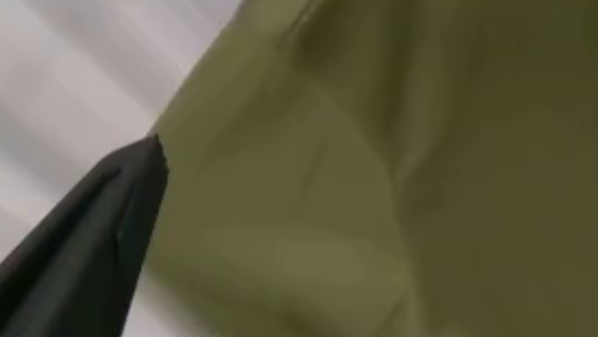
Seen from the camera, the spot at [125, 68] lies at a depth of 1.3 metres.
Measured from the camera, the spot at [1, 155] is 1.2 metres away.
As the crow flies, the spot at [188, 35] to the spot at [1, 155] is 0.4 metres.
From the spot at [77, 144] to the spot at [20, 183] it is 0.1 metres.
